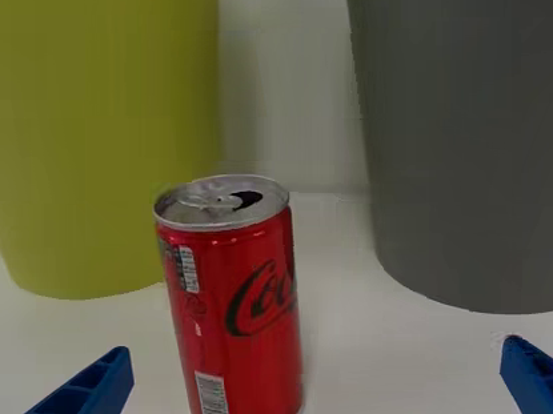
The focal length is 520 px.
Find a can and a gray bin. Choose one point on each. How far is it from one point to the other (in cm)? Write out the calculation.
Can: pixel (229, 266), depth ~ 18.4 cm
Gray bin: pixel (496, 48), depth ~ 23.4 cm
Offset in the image plane ~ 14.4 cm
Depth offset = 23.4 - 18.4 = 5.0 cm
Total distance = sqrt(offset in the image plane**2 + depth offset**2) = sqrt(14.4**2 + 5.0**2) = 15.2 cm
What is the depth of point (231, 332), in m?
0.195
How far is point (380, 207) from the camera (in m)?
0.329
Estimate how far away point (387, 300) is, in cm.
31.9
